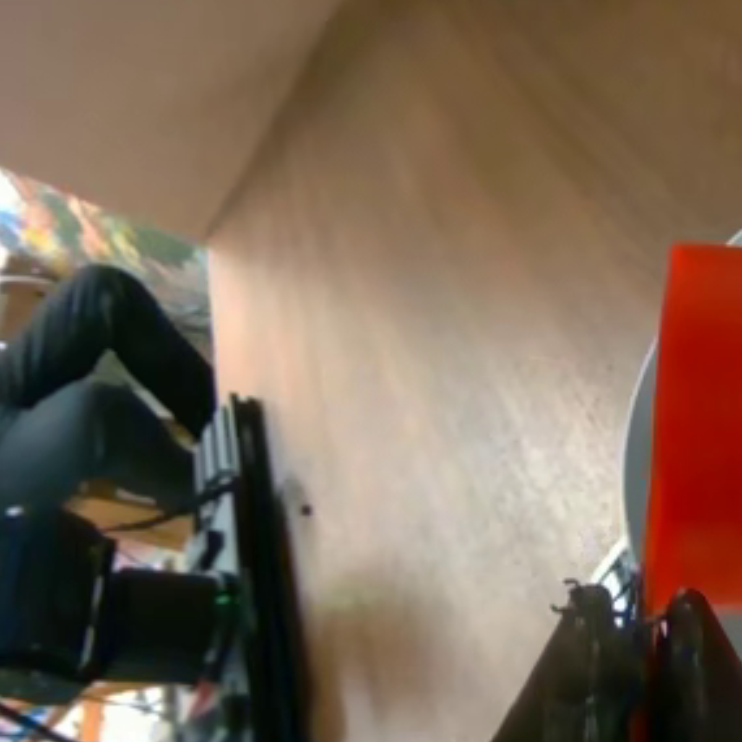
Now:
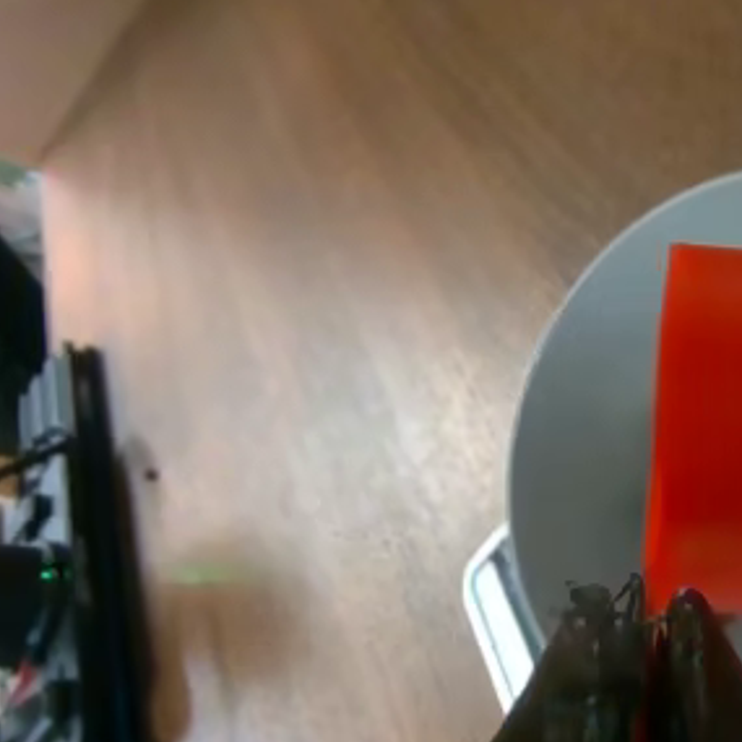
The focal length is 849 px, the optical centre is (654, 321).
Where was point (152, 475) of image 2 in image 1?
[307, 510]
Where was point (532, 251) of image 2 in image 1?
[642, 283]
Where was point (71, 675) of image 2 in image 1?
[242, 691]
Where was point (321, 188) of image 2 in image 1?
[450, 241]
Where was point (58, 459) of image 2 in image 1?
[227, 498]
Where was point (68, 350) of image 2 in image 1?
[234, 401]
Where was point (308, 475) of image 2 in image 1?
[445, 503]
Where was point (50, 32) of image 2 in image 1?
[215, 122]
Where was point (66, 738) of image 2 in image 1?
out of view
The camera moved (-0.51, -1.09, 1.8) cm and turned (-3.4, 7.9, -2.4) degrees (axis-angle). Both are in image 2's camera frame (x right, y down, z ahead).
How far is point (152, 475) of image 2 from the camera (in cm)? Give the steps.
Match in image 1: (307, 510)
Lens distortion: small
Corrected for the turn = (307, 510) rotated by (3.4, -7.9, 2.4) degrees = (159, 451)
Parallax in y = 451 - 475 = -24 px
Pixels from centre = 451 - 321 = 130 px
Depth = (focal length · move down - pixels from centre · move ahead) / parallax = (849 · (-1.09) - 130 · 1.8) / (-24) = (-925.41 - 234) / (-24) = -1159.41 / (-24) = 48.3 cm
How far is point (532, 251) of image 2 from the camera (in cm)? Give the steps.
Match in image 1: (642, 283)
Lens distortion: small
Corrected for the turn = (642, 283) rotated by (3.4, -7.9, 2.4) degrees = (526, 229)
Parallax in y = 229 - 251 = -22 px
Pixels from centre = 229 - 321 = -92 px
Depth = (focal length · move down - pixels from centre · move ahead) / parallax = (849 · (-1.09) - (-92) · 1.8) / (-22) = (-925.41 - (-165.6)) / (-22) = -759.81 / (-22) = 34.5 cm
